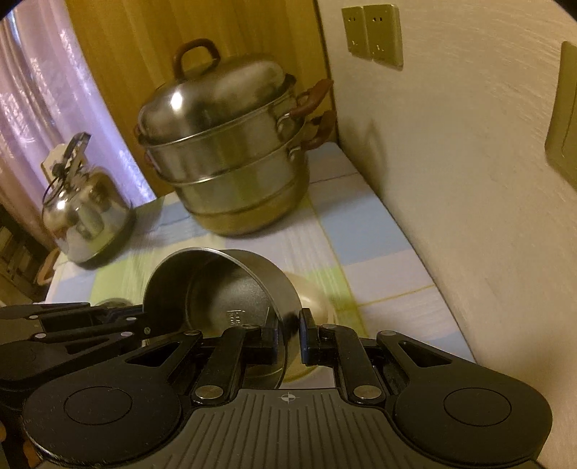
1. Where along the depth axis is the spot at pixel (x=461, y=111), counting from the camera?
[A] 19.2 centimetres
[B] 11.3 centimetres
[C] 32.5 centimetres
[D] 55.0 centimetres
A
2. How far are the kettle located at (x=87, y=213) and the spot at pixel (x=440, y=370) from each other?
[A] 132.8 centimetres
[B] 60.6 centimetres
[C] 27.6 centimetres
B
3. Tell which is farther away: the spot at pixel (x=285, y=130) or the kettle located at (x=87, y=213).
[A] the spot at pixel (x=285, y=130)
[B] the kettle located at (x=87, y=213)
B
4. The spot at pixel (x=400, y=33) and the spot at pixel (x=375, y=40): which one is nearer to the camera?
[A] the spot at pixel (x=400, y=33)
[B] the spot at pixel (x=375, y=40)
A
